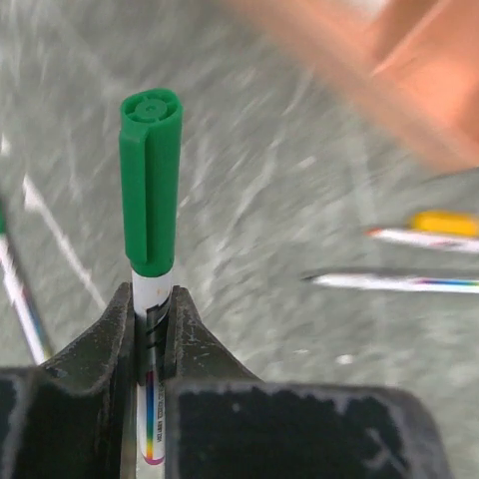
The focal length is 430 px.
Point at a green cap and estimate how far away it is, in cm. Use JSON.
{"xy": [152, 109], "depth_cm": 7.8}
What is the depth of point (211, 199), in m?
0.278
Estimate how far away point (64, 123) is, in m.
0.276
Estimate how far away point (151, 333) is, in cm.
11.1
